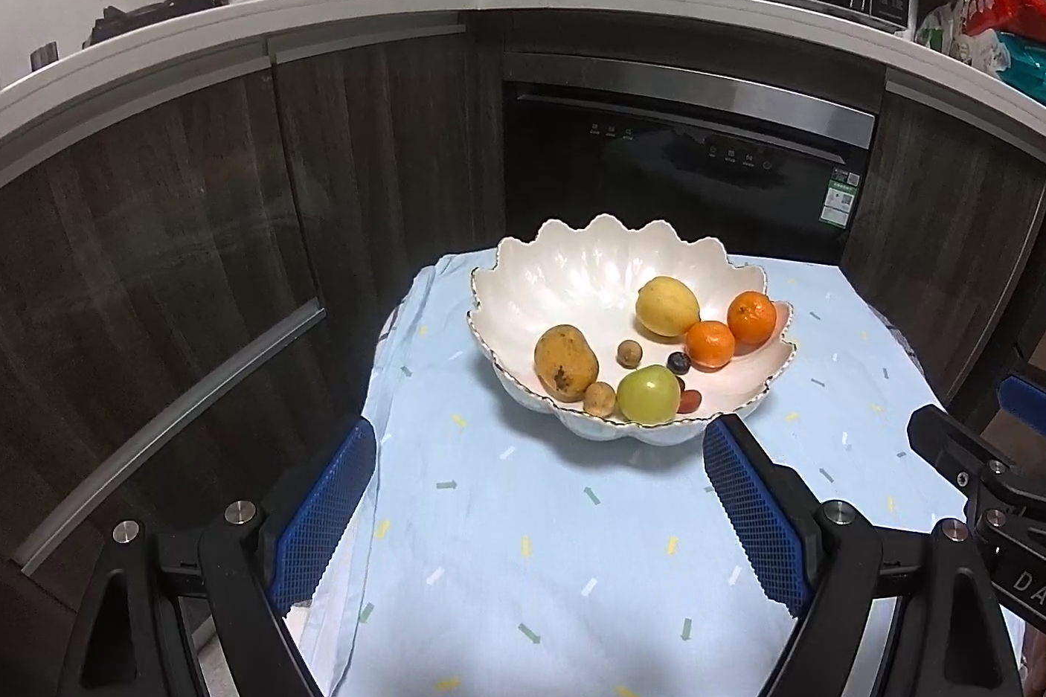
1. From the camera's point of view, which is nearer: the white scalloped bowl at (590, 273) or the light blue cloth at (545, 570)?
The light blue cloth sits closer.
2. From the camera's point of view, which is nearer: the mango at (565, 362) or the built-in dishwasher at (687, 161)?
The mango sits closer.
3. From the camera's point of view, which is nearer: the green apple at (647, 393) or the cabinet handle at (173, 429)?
The green apple sits closer.
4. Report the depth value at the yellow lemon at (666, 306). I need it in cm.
It's about 39.1 centimetres away.
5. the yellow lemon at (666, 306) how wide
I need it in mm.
I'd estimate 56 millimetres.
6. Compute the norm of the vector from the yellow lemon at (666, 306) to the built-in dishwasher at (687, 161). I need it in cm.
Close to 33.2 centimetres.
